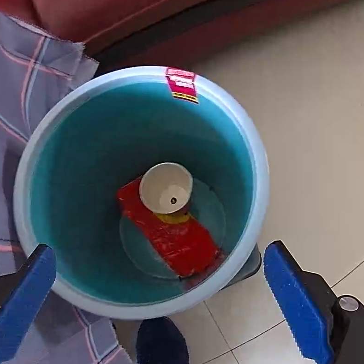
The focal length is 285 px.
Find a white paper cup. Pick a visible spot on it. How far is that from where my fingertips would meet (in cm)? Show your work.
Where the fingertips would meet: at (162, 249), depth: about 12.9 cm
White paper cup: at (167, 186), depth: about 39.2 cm
Forward = object depth - fingertip depth = 39.2 - 12.9 = 26.3 cm
Right of the fingertips: about 1.0 cm
Down from the fingertips: about -1.5 cm
Straight-line distance = sqrt(forward^2 + right^2 + down^2) = sqrt(26.3^2 + 1.0^2 + (-1.5)^2) = 26.4 cm
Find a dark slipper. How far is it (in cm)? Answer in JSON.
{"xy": [164, 347], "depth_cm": 48.6}
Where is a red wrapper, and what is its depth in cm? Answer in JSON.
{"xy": [177, 238], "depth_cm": 43.3}
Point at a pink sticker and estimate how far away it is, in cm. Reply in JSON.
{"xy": [182, 84], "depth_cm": 26.5}
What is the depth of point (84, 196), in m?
0.37
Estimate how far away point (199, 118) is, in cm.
29.9
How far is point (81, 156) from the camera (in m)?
0.33
